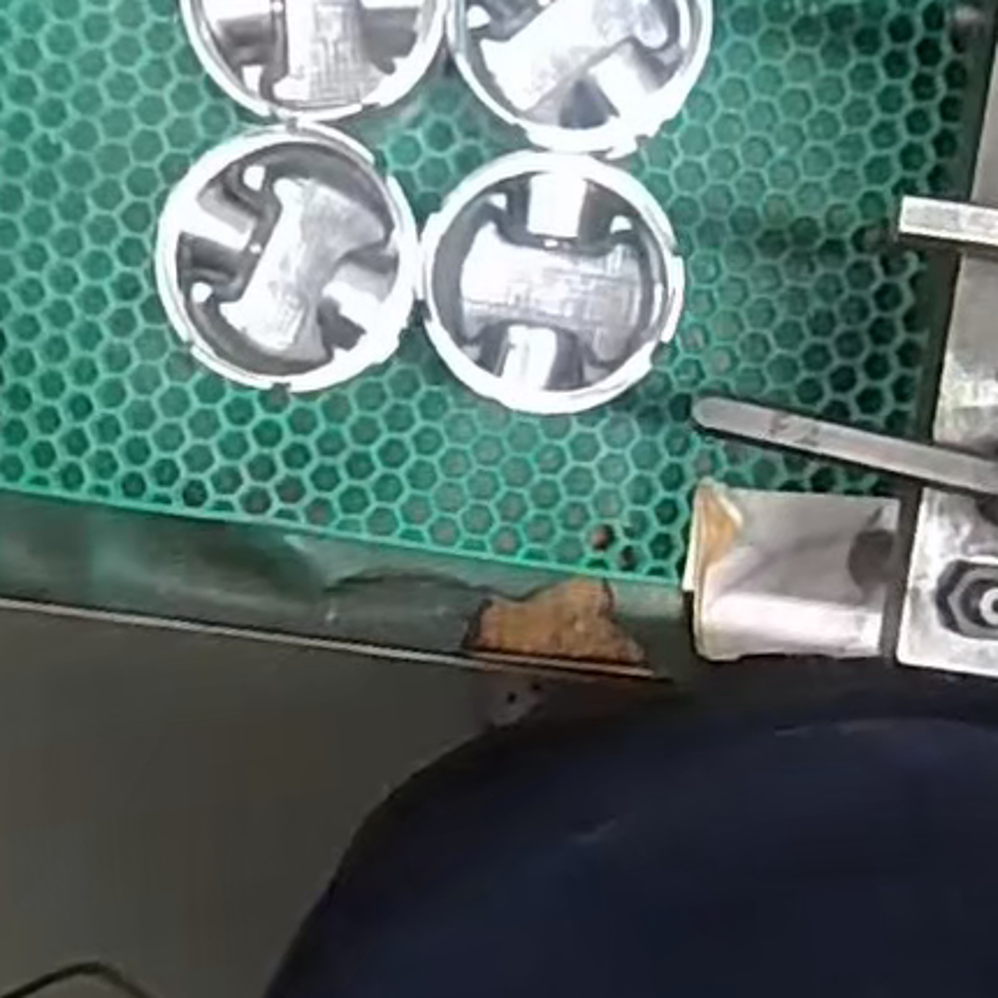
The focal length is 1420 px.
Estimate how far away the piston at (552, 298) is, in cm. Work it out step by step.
Edge pixels: (549, 151), (549, 416)
Physical size ~ 8.4 cm
Size in pixels = 416 - 151 = 265 px
Depth = focal length * physical size / size in pixels = 1420 * 8.4 / 265 = 45.0 cm
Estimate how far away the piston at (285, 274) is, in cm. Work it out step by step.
Edge pixels: (294, 124), (294, 393)
Physical size ~ 8.5 cm
Size in pixels = 393 - 124 = 269 px
Depth = focal length * physical size / size in pixels = 1420 * 8.5 / 269 = 44.9 cm
